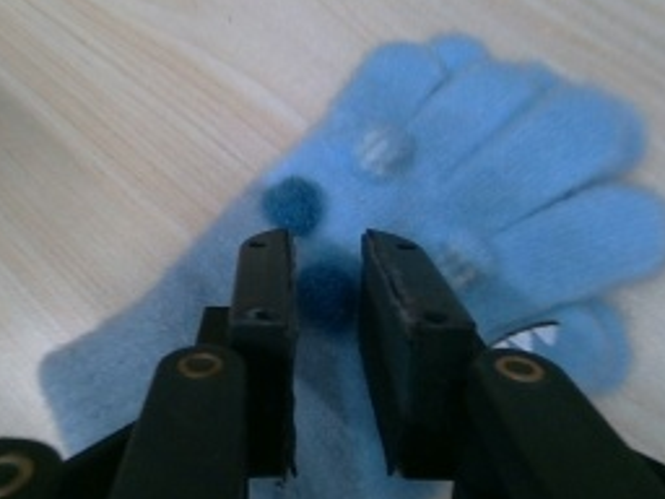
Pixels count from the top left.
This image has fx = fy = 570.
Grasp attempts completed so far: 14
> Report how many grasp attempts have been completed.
14 grasp attempts
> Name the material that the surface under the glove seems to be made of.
Wood or wood-look laminate
> From this vantage point, how far off is the glove at (513, 183)? A rough figure will do.
5 in
> how far is the spot at pixel (289, 344) from the glove at (513, 183) in real life
A rough figure will do.
3 in
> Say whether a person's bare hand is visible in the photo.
No, none is visible
> Tell me which of the spot at pixel (289, 344) and the spot at pixel (362, 139) sits nearer to the lens.
the spot at pixel (289, 344)
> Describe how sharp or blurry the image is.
Somewhat blurry and soft
> How far is the spot at pixel (442, 268) from where the picture was taken? A rough figure will do.
4 in
